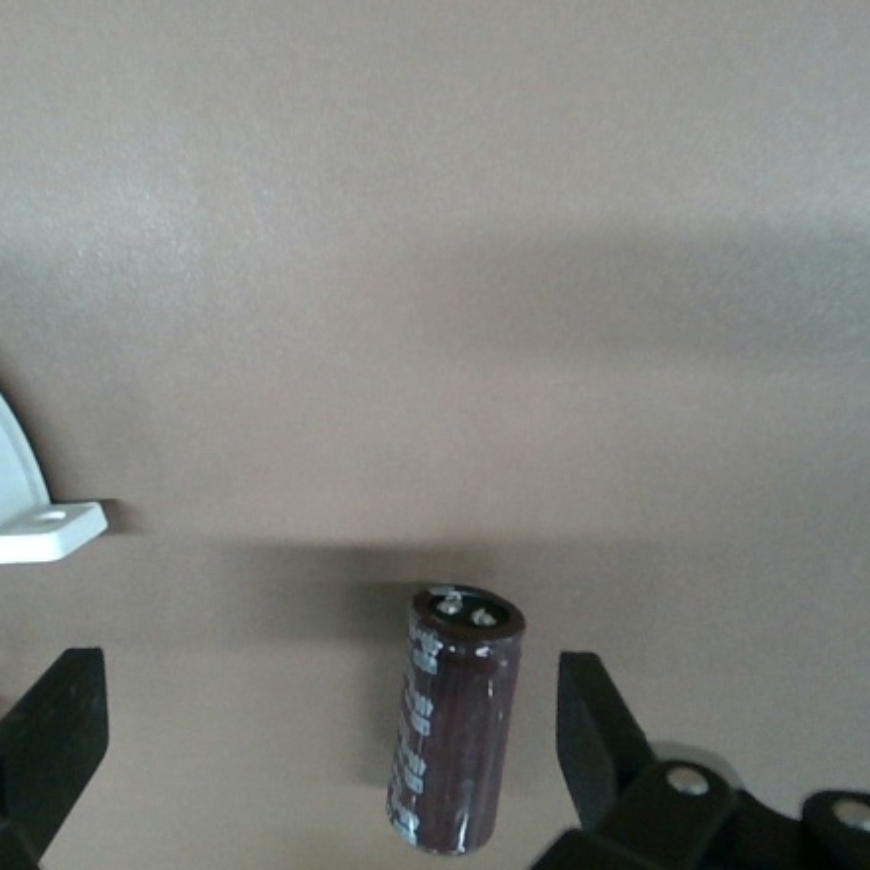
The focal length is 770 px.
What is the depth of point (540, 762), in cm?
21.9
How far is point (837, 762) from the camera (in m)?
0.210
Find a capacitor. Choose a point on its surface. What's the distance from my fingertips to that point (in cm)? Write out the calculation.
Where the fingertips would meet: pixel (331, 693), depth ≈ 16.4 cm
Capacitor: pixel (455, 720), depth ≈ 18.5 cm
Forward = object depth - fingertip depth = 18.5 - 16.4 = 2.1 cm
Right of the fingertips ≈ 2.9 cm
Down from the fingertips ≈ 1.5 cm
Total distance = √(forward² + right² + down²) = √(2.1² + 2.9² + 1.5²) = 3.9 cm
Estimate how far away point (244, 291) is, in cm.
20.1
